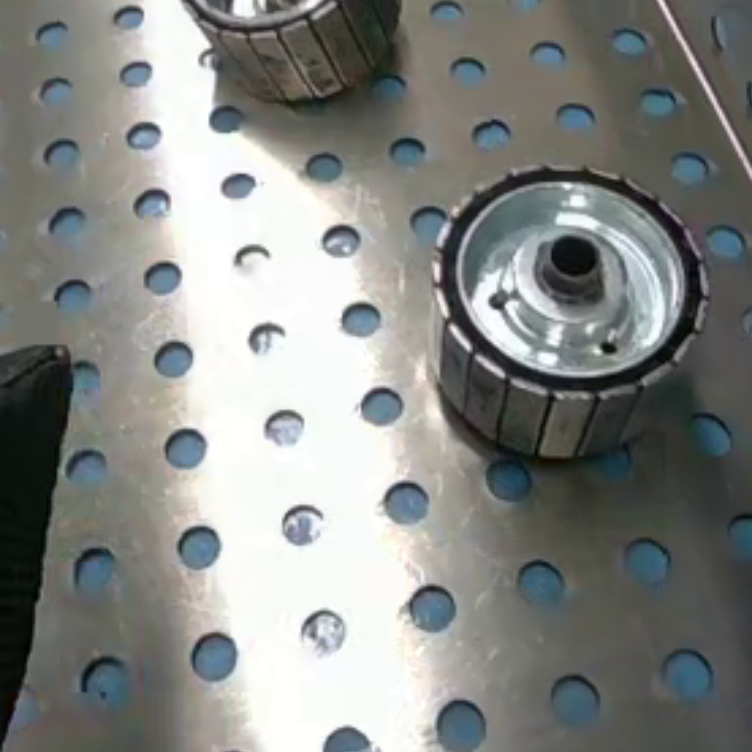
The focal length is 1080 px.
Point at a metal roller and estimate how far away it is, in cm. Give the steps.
Pixel: (568, 280)
Edges: (571, 169), (571, 457)
Size in pixels = 457 − 169 = 288 px
Physical size ≈ 4.0 cm
Distance = focal length × physical size ÷ size in pixels = 1080 × 4.0 ÷ 288 = 15.0 cm
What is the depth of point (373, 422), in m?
0.164
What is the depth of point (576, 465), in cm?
15.7
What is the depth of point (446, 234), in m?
0.151
